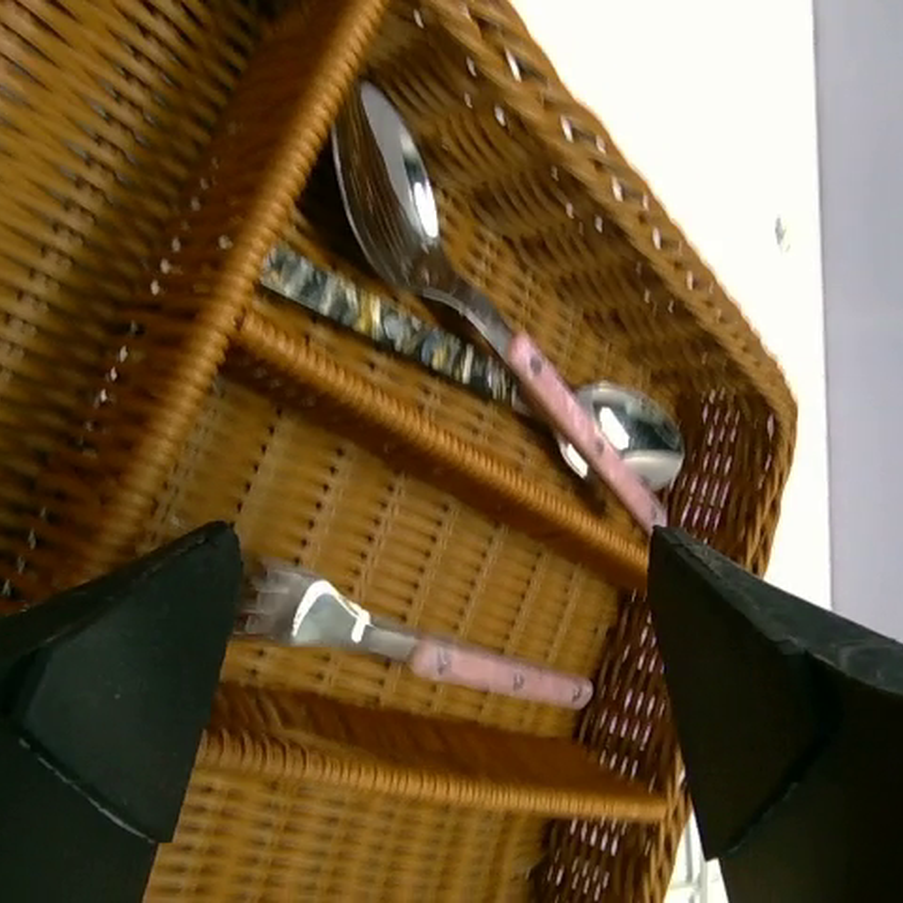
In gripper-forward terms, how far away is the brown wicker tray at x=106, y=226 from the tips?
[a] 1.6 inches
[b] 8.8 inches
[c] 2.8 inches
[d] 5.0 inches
c

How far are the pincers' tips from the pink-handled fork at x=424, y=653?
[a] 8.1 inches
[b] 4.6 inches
b

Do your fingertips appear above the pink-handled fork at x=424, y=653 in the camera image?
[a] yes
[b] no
a

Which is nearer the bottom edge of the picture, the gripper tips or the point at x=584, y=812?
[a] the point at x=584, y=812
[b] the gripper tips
a

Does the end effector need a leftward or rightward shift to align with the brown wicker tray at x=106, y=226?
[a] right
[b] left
b

